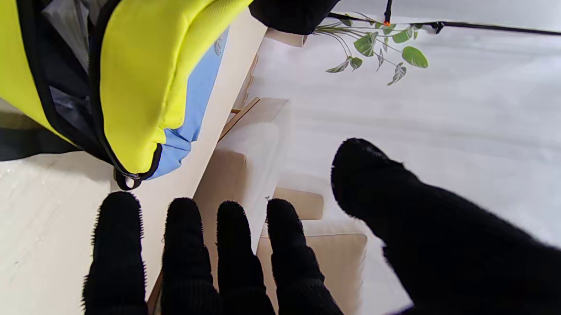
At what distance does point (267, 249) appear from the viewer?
53.5 centimetres

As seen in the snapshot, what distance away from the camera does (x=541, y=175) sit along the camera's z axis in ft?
1.970

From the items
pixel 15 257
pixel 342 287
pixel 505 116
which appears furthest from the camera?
pixel 505 116

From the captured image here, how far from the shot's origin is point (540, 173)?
604mm

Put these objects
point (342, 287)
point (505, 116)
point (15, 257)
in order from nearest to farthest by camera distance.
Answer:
point (15, 257) < point (342, 287) < point (505, 116)

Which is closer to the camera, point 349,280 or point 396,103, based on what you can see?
point 349,280

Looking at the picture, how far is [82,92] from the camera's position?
0.218 m

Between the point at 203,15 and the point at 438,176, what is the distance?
62.5 cm

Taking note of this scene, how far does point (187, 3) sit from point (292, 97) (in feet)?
2.196

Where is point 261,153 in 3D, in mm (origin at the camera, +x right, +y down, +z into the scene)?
(-49, -9, 673)

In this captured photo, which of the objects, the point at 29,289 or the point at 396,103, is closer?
the point at 29,289

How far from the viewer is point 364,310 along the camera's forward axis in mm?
485

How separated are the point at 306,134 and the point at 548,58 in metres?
0.837

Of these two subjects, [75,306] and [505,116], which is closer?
[75,306]

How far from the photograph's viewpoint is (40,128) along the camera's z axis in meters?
0.211

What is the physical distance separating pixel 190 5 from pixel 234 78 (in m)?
0.500

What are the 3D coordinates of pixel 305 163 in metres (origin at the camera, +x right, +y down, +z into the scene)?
(0.063, 0.016, 0.661)

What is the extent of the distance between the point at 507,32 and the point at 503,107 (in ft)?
1.315

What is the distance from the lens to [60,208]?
0.245 metres

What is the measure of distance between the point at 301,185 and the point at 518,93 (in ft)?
2.259

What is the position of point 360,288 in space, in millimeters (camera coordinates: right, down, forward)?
(152, 251, 502)

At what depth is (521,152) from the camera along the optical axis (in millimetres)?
637

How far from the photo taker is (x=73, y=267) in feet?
0.894
